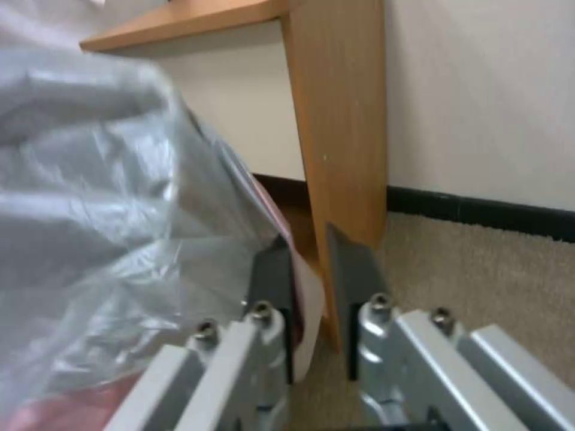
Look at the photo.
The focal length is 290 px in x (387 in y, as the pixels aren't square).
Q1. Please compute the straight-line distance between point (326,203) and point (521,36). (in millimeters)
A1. roughly 424 millimeters

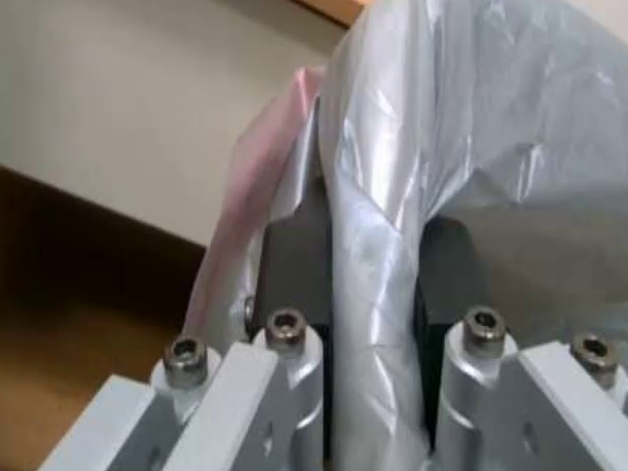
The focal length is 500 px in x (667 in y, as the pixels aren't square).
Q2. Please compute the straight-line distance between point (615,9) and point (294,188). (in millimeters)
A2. roughly 730 millimeters

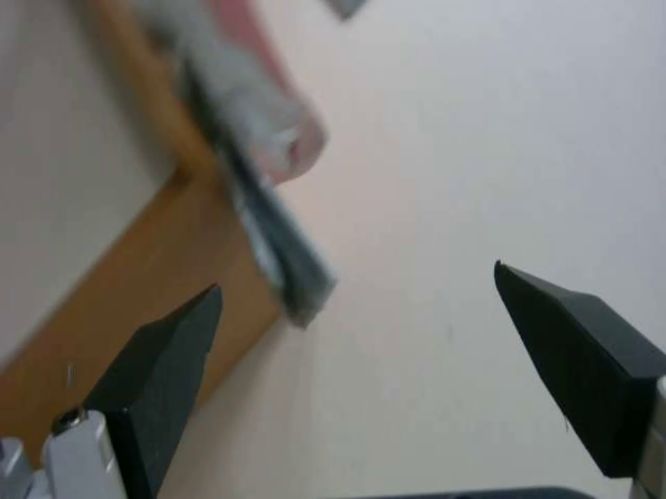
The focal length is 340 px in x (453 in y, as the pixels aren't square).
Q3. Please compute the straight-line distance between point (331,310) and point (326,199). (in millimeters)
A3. roughly 141 millimeters

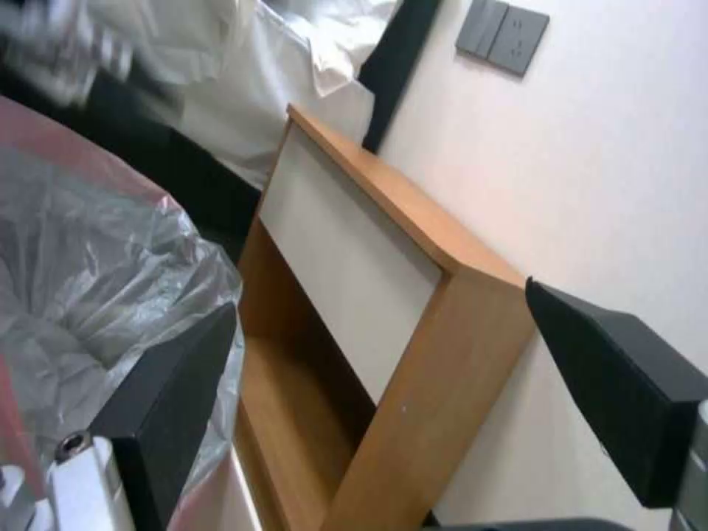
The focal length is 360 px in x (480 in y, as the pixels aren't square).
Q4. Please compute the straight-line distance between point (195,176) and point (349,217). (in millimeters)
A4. roughly 308 millimeters

